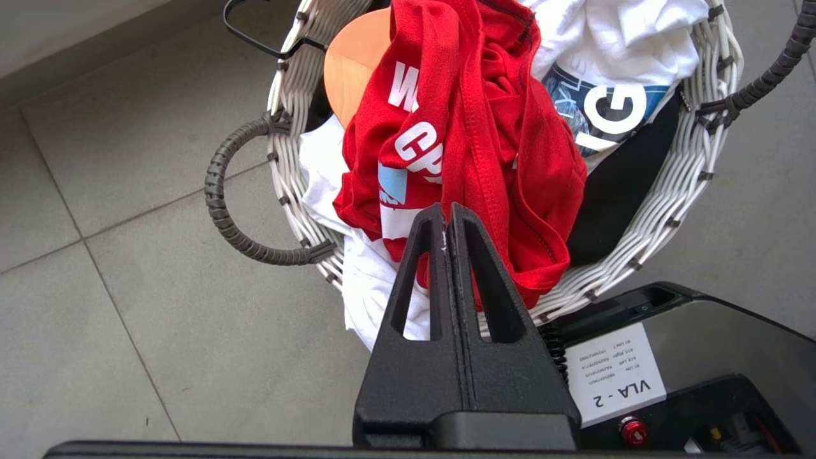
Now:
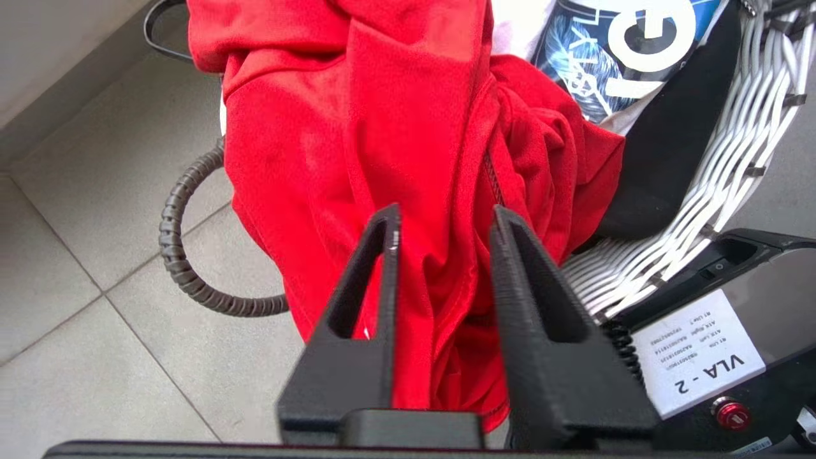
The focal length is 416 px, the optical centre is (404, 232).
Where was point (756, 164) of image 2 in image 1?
[674, 218]
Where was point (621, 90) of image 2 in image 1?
[586, 142]
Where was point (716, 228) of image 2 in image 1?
[640, 261]
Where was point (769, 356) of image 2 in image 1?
[670, 386]
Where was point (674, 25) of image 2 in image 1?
[631, 103]
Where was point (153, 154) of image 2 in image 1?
[168, 119]
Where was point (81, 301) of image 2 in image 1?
[58, 242]
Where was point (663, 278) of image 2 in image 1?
[595, 293]
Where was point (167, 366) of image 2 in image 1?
[129, 322]
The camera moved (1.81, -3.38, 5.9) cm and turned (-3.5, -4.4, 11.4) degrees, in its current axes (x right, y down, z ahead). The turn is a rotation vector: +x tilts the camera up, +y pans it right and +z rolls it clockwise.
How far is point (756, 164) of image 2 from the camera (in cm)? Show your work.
Same point in image 1: (674, 218)
Lens distortion: small
Corrected for the turn = (674, 218) rotated by (3.5, 4.4, -11.4) degrees = (713, 131)
Disparity in x = 713 - 756 = -43 px
Pixels from centre = 713 - 404 = 309 px
Depth = (focal length * move right - pixels from centre * move ahead) / disparity = (416 * 1.81 - 309 * 5.9) / (-43) = (752.96 - 1823.1) / (-43) = -1070.14 / (-43) = 24.9 cm
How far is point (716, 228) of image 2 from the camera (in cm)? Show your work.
Same point in image 1: (640, 261)
Lens distortion: small
Corrected for the turn = (640, 261) rotated by (3.5, 4.4, -11.4) degrees = (683, 184)
Disparity in y = 184 - 228 = -44 px
Pixels from centre = 184 - 232 = -48 px
Depth = (focal length * move down - pixels from centre * move ahead) / disparity = (416 * (-3.38) - (-48) * 5.9) / (-44) = (-1406.08 - (-283.2)) / (-44) = -1122.88 / (-44) = 25.5 cm
